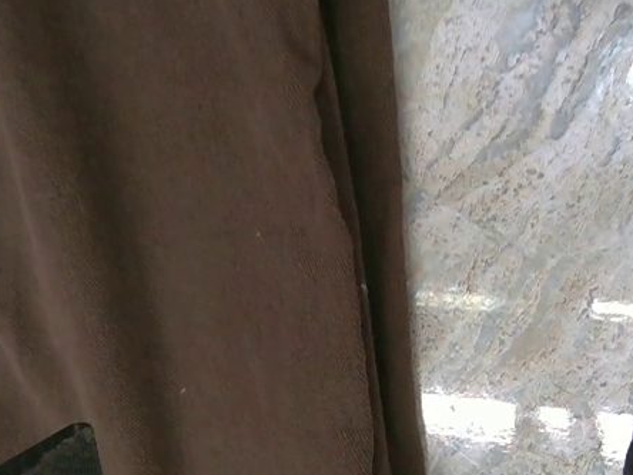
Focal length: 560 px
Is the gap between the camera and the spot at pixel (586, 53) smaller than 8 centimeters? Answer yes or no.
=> no
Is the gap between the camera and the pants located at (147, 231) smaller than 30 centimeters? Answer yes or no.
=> yes
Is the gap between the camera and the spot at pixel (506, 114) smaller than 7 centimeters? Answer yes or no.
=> no
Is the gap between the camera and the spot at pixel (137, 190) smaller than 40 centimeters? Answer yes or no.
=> yes
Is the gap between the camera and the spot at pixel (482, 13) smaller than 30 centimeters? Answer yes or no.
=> yes
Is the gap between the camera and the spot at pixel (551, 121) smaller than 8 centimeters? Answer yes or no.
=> no
